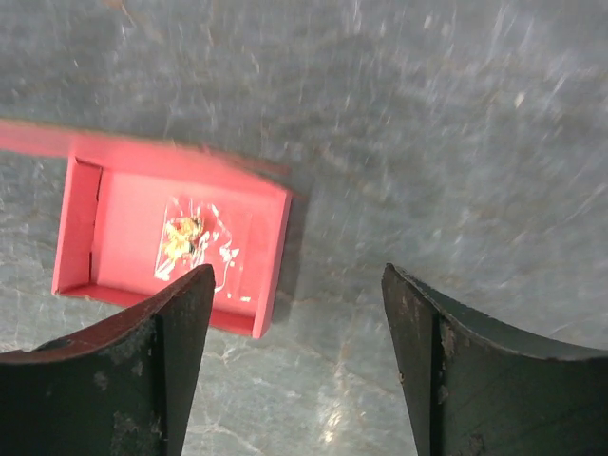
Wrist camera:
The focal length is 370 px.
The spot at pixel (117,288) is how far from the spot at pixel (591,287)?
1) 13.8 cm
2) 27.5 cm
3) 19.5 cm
2)
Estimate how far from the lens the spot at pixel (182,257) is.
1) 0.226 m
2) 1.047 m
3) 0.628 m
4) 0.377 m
1)
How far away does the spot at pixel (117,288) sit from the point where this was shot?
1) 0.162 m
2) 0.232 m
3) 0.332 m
2)
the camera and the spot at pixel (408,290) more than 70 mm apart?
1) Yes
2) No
1)
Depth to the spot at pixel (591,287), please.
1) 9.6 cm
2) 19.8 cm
2)
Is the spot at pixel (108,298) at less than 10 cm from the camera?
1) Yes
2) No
2)
